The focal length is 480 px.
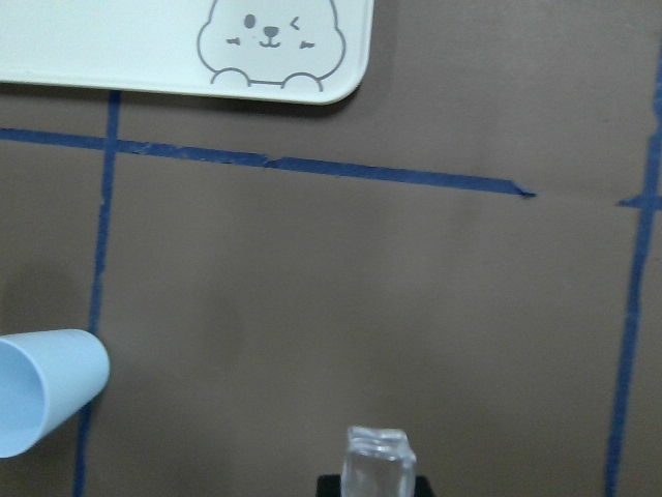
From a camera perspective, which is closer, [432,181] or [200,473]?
[432,181]

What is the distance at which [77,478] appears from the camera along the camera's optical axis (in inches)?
15.22

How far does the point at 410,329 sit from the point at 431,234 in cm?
7.1

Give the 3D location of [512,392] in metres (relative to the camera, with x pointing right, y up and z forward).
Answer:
(0.128, -0.104, 0.340)

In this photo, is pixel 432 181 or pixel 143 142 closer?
pixel 432 181

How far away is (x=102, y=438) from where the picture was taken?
382 millimetres

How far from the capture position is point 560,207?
0.333 meters

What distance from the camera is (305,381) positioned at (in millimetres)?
359

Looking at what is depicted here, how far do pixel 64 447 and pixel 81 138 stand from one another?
0.820ft

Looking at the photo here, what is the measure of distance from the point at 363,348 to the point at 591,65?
25.3 cm

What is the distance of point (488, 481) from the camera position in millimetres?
344

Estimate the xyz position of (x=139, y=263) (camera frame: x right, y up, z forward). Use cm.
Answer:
(-15.1, -1.3, 37.5)

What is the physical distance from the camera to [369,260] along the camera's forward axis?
1.152ft

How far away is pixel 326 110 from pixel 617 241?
224 millimetres

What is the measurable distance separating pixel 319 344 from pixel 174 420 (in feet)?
0.430

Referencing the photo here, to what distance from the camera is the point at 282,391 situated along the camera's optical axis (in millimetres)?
362

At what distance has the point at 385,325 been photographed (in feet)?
1.151

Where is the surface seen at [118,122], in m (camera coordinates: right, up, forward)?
(-0.167, 0.097, 0.374)

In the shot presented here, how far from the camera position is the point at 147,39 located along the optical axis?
1.206 ft

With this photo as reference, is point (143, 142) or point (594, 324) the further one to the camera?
point (143, 142)

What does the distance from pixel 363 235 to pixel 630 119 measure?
7.81 inches
